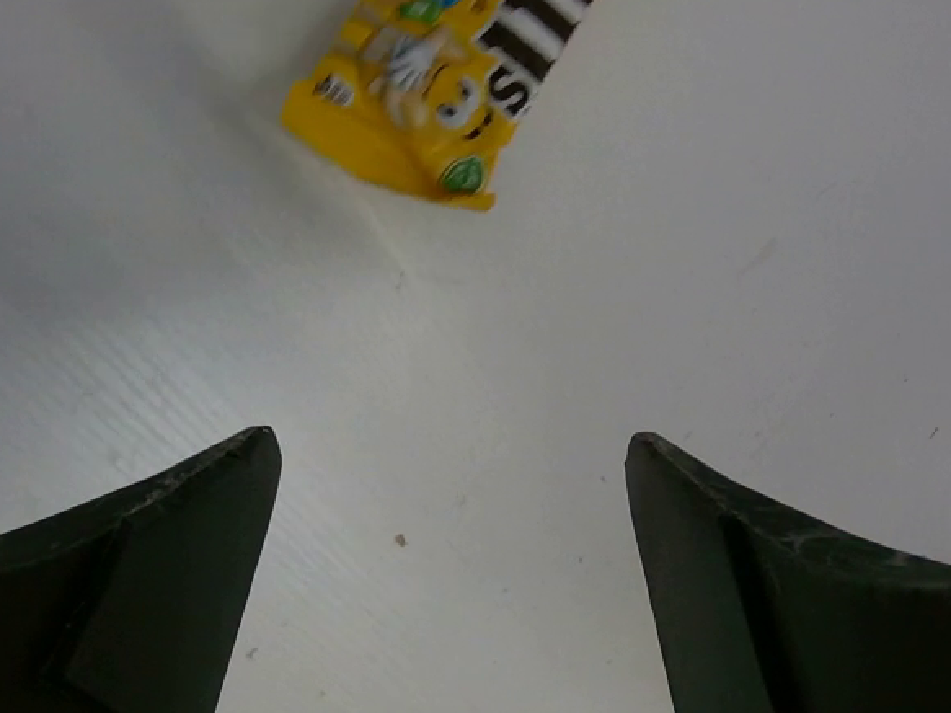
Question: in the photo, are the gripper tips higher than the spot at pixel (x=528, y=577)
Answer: yes

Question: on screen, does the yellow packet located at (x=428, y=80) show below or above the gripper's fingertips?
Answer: above

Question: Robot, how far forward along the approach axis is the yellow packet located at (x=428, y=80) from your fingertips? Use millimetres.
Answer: about 82 millimetres

